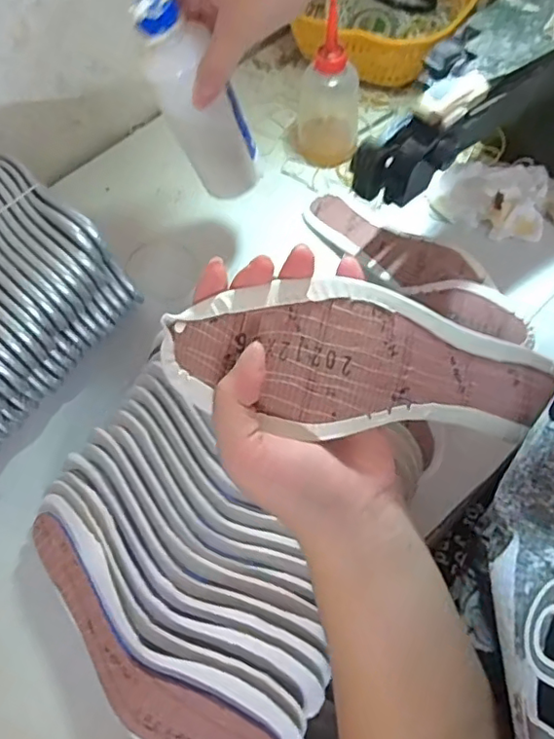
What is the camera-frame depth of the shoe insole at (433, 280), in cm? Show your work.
Edge pixels: (304, 214), (528, 327)
Real size across the view: about 23.7 cm
Size in the image = sqrt((528 - 304)^2 + (327 - 214)^2) = 251 px
Focal length: about 570 px
Depth = focal length * real size / size in the image = 570 * 23.7 / 251 = 53.8 cm
